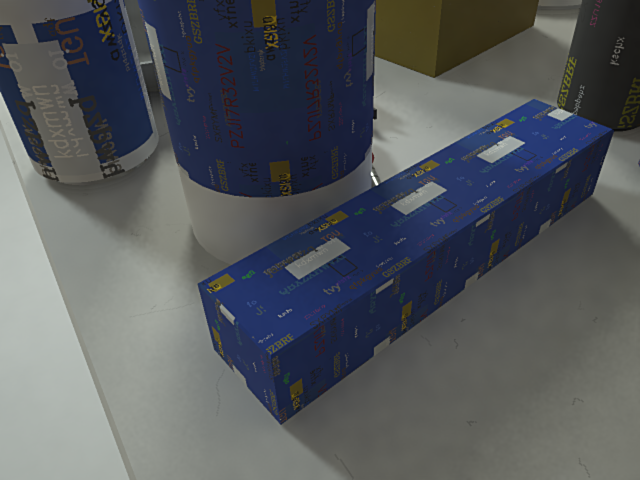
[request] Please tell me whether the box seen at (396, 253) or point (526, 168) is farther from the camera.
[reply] point (526, 168)
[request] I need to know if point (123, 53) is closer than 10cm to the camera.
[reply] No
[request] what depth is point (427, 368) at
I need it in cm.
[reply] 20.8
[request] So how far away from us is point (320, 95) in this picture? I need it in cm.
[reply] 20.2
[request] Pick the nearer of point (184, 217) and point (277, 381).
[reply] point (277, 381)
